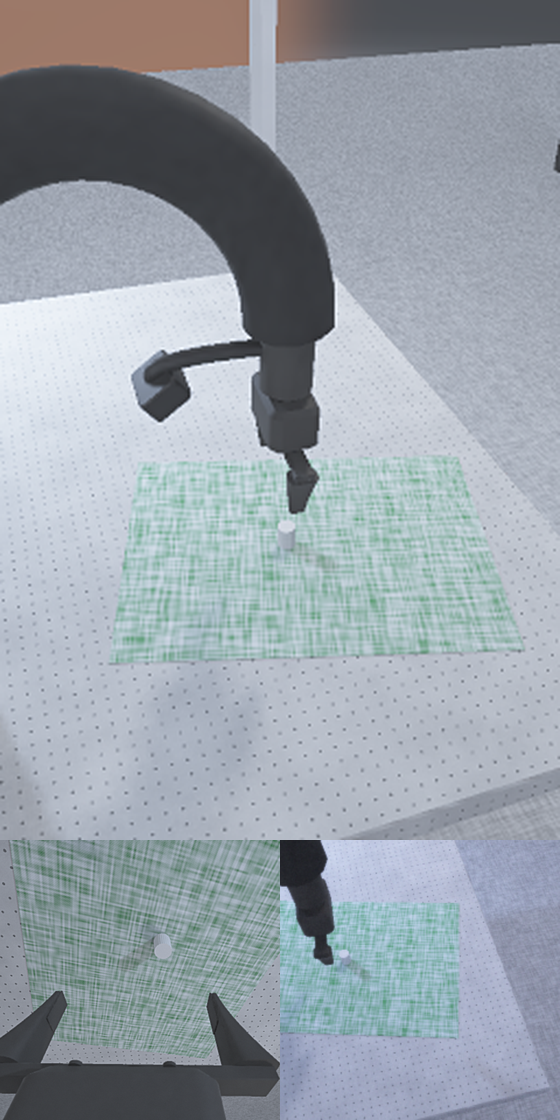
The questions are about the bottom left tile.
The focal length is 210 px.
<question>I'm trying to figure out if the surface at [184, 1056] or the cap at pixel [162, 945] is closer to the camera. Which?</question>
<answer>The cap at pixel [162, 945] is the nearer one.</answer>
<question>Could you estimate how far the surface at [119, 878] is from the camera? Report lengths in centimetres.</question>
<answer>Approximately 17.8 centimetres.</answer>
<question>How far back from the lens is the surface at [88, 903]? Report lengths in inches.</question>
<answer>It's 7.6 inches away.</answer>
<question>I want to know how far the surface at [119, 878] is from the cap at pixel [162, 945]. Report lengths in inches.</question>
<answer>The distance is about 2.6 inches.</answer>
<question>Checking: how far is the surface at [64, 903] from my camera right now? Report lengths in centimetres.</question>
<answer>Roughly 19.3 centimetres from the viewpoint.</answer>
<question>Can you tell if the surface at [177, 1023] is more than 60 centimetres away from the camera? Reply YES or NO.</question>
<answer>NO</answer>
